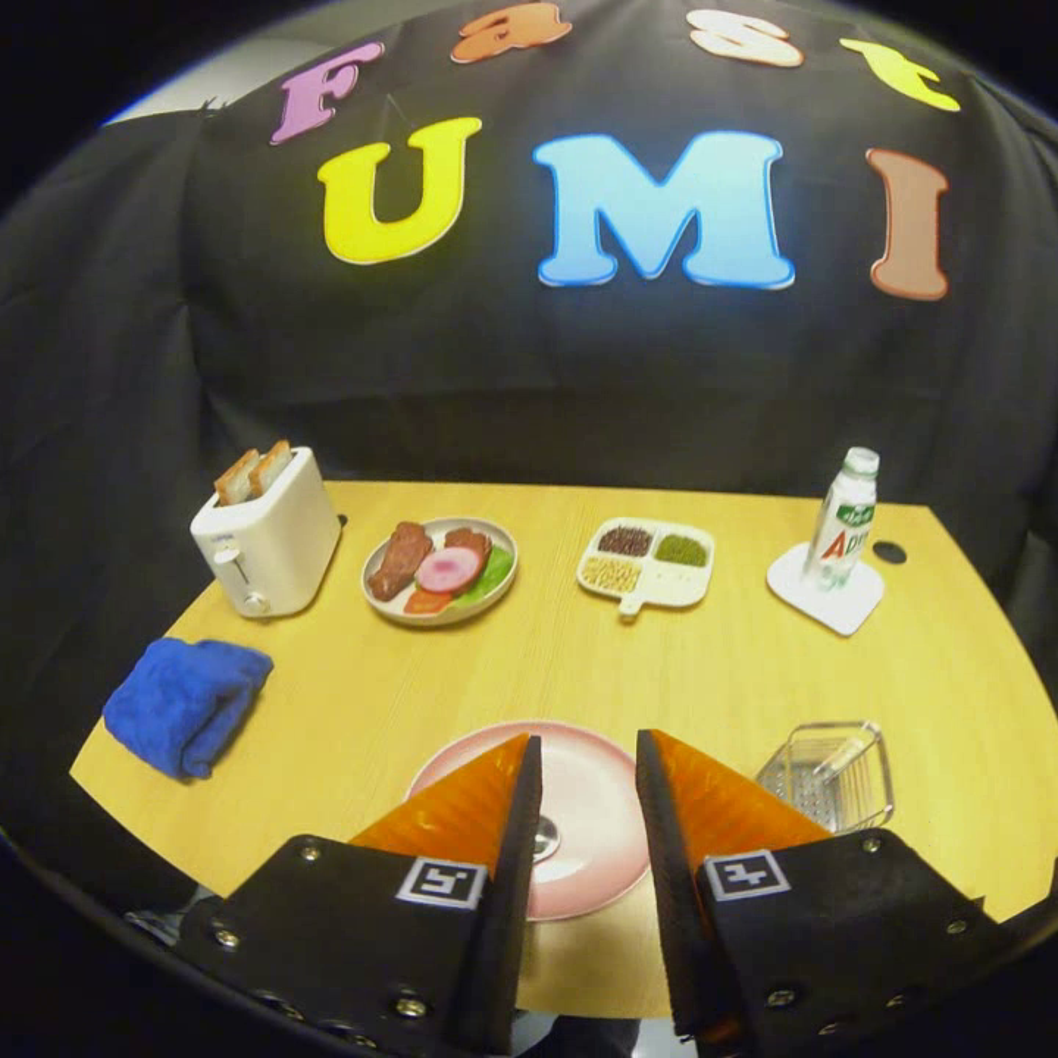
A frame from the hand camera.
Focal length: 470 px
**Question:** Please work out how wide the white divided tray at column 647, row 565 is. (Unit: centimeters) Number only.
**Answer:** 15.8

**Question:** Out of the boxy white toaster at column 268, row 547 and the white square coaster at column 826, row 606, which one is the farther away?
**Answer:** white square coaster

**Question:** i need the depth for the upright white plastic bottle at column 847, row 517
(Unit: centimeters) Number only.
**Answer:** 45.6

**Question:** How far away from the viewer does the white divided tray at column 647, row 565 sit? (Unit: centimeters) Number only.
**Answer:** 57.0

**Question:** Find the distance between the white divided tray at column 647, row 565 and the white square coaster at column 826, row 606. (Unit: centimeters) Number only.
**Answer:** 22.6

